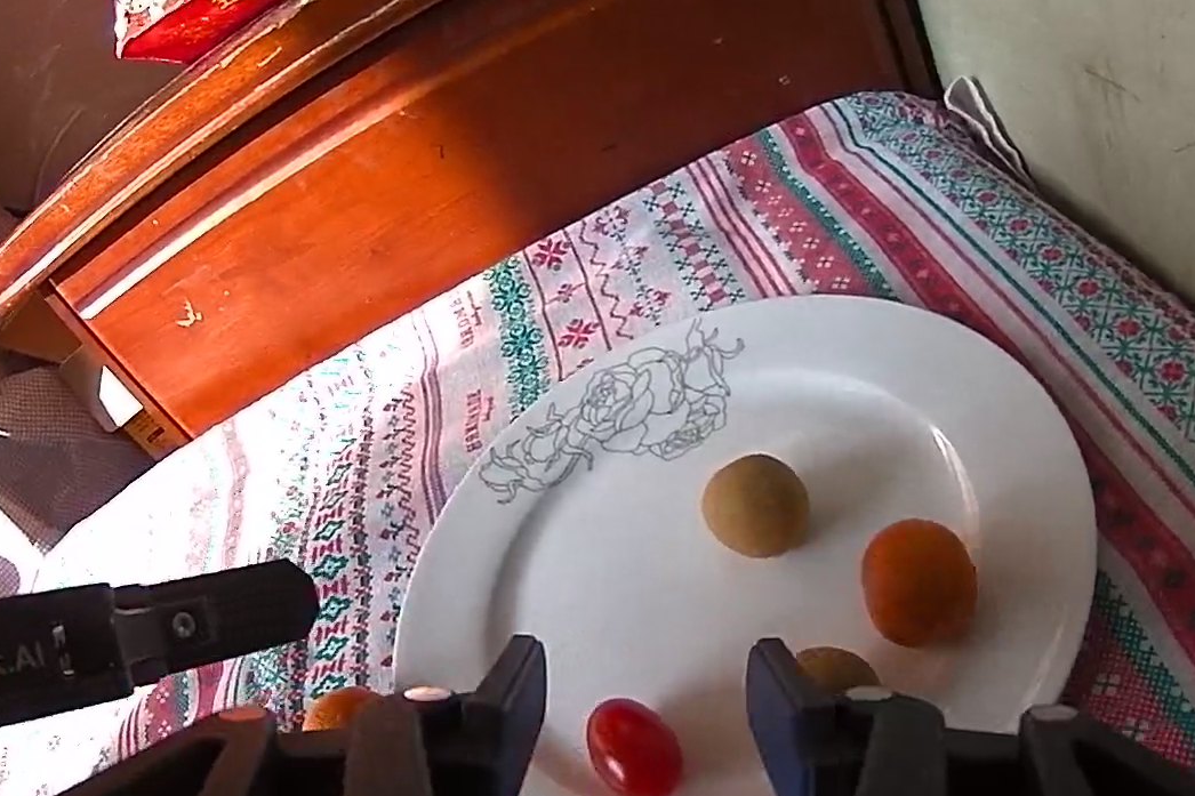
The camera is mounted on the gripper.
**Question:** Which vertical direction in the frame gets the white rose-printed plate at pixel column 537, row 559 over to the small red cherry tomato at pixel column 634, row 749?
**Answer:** down

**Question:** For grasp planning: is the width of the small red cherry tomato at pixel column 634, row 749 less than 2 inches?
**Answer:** yes

